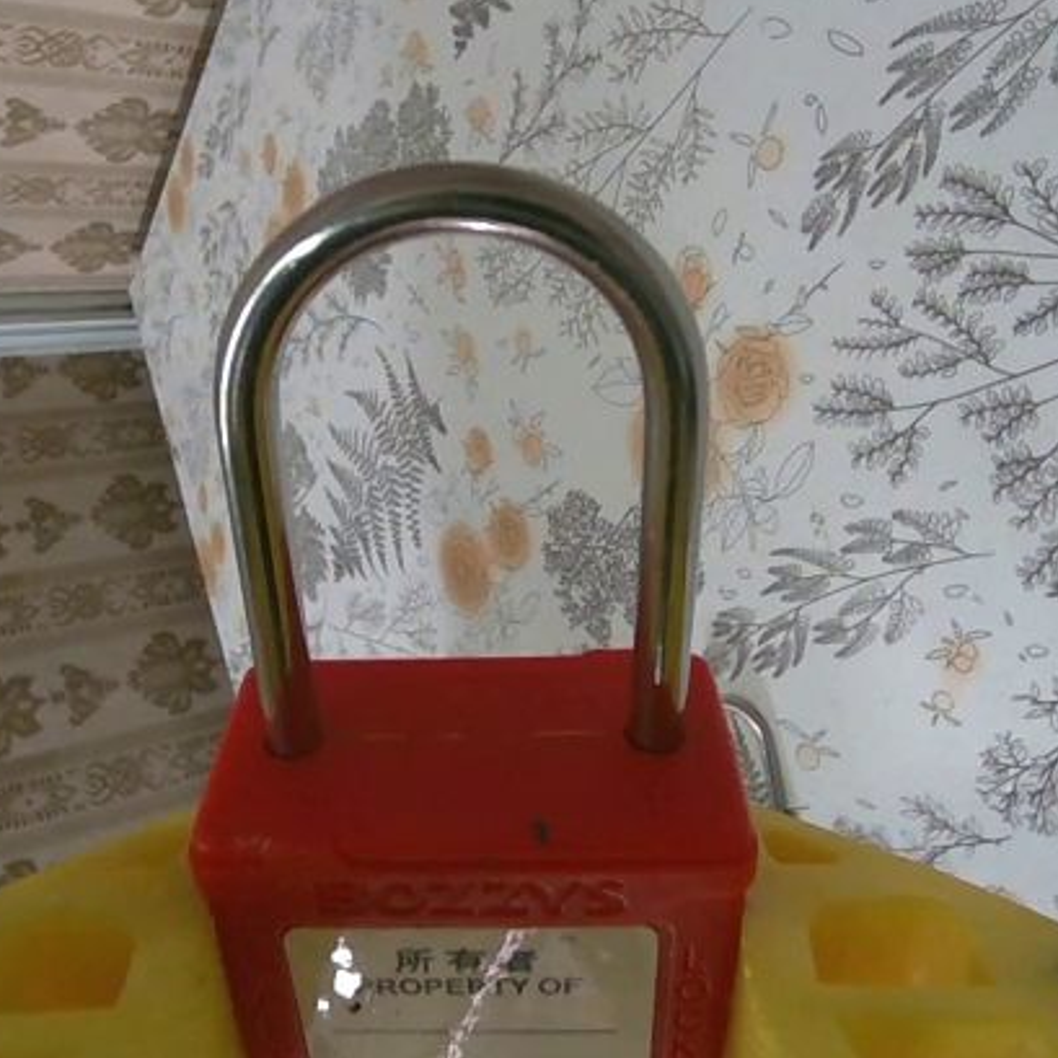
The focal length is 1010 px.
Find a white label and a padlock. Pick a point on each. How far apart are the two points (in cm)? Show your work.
White label: pixel (443, 1012), depth ≈ 7.8 cm
Padlock: pixel (477, 867), depth ≈ 7.1 cm
Gap in the image plane ≈ 1.5 cm
Depth gap = 7.8 - 7.1 = 0.7 cm
Total distance = √(gap in the image plane² + depth gap²) = √(1.5² + 0.7²) = 1.7 cm
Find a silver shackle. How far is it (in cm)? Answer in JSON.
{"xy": [443, 197], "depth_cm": 6.2}
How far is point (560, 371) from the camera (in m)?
0.381
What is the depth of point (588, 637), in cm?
38.8
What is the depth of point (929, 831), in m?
0.272
